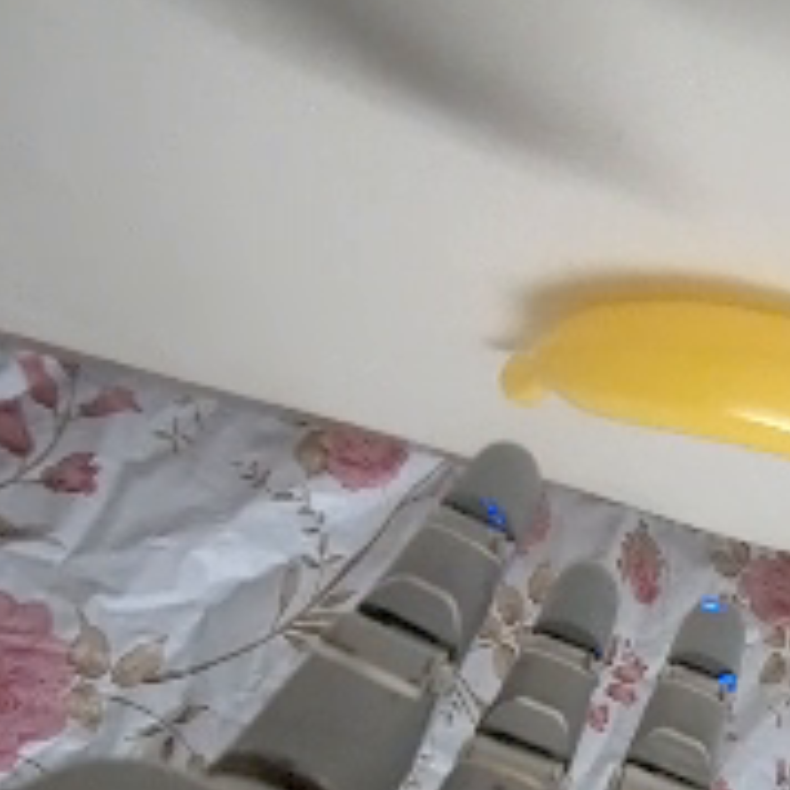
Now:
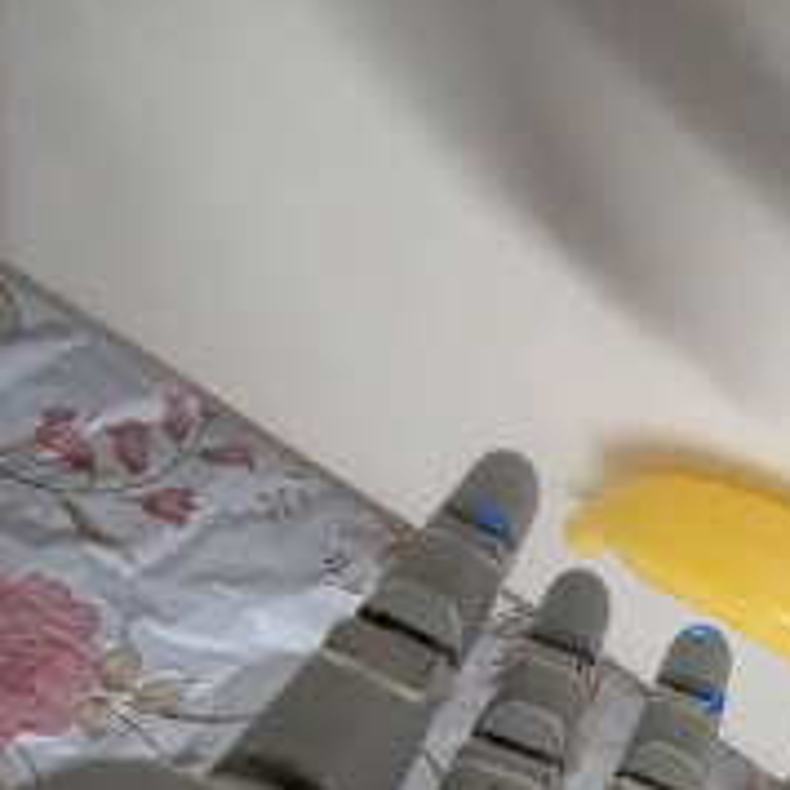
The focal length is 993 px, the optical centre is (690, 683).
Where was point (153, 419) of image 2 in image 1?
[18, 392]
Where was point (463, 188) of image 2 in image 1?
[328, 88]
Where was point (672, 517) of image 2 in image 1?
[614, 351]
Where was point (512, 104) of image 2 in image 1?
out of view
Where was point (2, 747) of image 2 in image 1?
[9, 765]
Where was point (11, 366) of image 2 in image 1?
out of view
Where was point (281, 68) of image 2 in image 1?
[97, 16]
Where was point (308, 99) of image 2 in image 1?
[134, 40]
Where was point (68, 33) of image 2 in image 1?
out of view
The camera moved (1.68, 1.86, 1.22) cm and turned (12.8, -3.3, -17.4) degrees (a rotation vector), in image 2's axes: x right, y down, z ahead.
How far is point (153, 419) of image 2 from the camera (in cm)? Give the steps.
Same point in image 1: (18, 392)
Lens distortion: small, but non-square pixels can throw off triangulation
Estimated depth ≈ 48.8 cm
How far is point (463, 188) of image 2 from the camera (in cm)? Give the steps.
Same point in image 1: (328, 88)
Lens distortion: small, but non-square pixels can throw off triangulation
Estimated depth ≈ 20.7 cm
